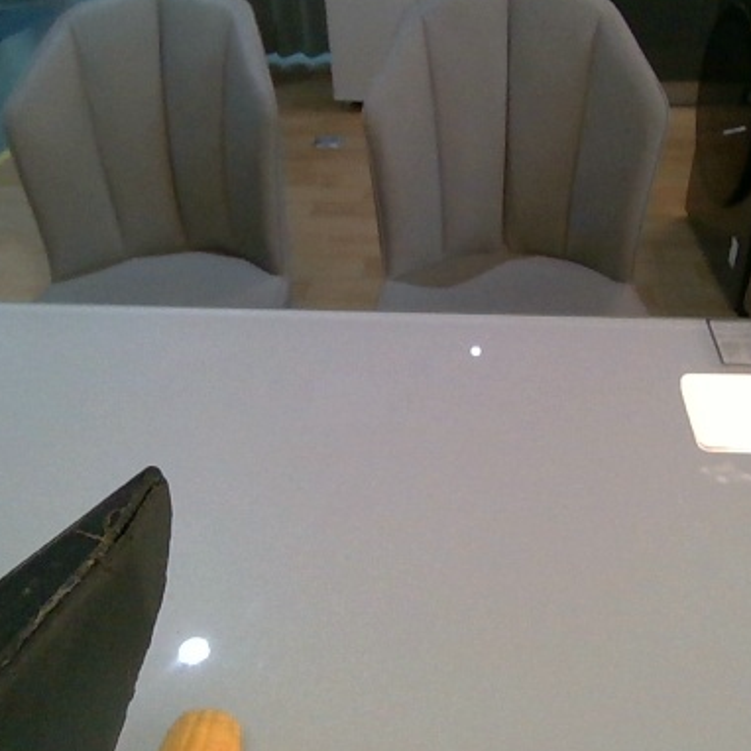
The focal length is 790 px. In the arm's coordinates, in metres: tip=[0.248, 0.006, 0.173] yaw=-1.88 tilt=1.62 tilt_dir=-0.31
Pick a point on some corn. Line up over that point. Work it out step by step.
Corn: at (201, 750)
Spot straight below the gripper: below the image
Error right in the image ≈ -0.126 m
Error up in the image ≈ 0.162 m
Image right, in the arm's axes = (cos(yaw), sin(yaw)) = (cos(-1.88), sin(-1.88)) = (-0.304, -0.953)
Image up, in the arm's axes = (-sin(yaw), cos(yaw)) = (0.953, -0.304)
Move = error right · image right + error up · image up = -0.126 · (-0.304, -0.953) + 0.162 · (0.953, -0.304) = (0.193, 0.071) m
New position = tip + move = (0.248, 0.006) + (0.193, 0.071) = (0.441, 0.077) m
Length of the move = √(0.193² + 0.071²) = 0.206 m
Already lined up (within 0.02 m)? 0.206 ≥ 0.02, so no
